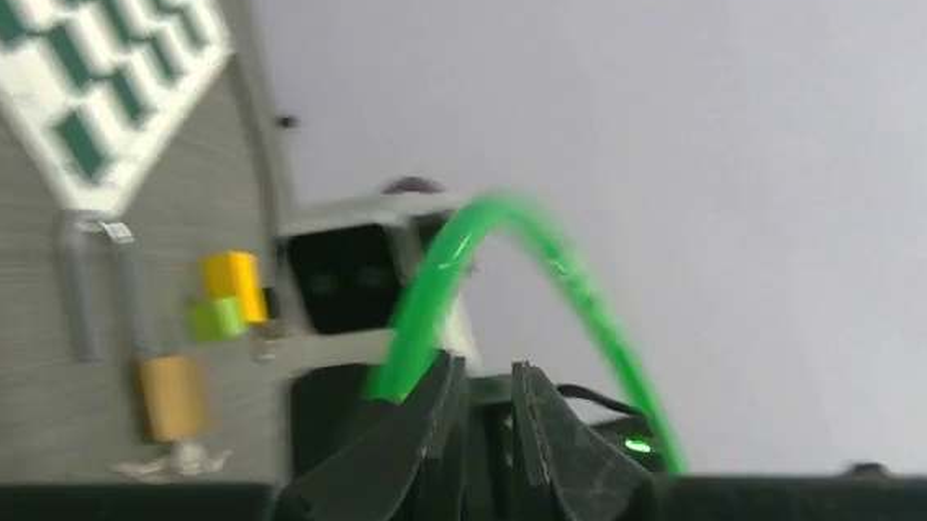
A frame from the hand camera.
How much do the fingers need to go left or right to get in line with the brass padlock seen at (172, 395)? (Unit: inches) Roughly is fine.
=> 7 in left
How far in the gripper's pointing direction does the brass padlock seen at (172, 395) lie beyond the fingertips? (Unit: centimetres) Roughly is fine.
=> 12 cm
